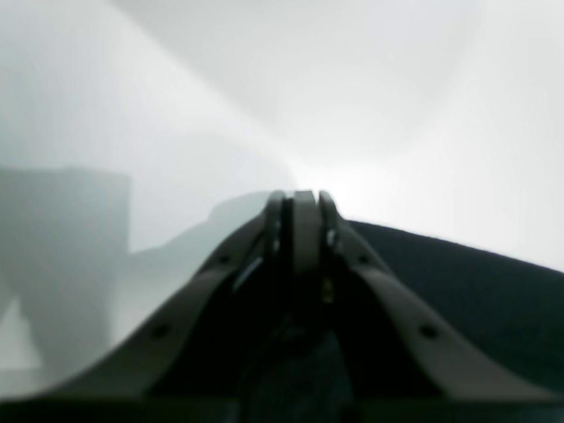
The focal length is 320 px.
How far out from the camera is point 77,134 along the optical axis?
117 millimetres

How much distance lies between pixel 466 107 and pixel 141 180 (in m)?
0.133

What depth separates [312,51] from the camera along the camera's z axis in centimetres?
12.3

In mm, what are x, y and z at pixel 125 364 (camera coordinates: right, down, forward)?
(-27, 26, 55)

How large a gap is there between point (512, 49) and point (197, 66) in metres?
0.131

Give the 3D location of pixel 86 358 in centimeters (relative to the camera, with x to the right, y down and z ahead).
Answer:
(-7.3, 5.5, 12.2)

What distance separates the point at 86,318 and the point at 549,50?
0.219m

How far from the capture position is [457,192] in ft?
0.436

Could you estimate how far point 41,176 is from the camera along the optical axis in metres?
0.117

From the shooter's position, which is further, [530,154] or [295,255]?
[530,154]

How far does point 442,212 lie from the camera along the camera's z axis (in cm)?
13.2

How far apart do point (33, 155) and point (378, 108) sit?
5.07 inches

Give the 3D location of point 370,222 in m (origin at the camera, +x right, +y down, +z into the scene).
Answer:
(0.037, 0.005, 0.130)

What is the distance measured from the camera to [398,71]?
4.99 inches

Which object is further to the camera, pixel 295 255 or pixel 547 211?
pixel 547 211

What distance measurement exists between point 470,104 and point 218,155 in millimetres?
106

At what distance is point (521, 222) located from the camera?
13.7 centimetres

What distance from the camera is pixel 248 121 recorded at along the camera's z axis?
12.2 centimetres

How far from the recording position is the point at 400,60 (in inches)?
4.99
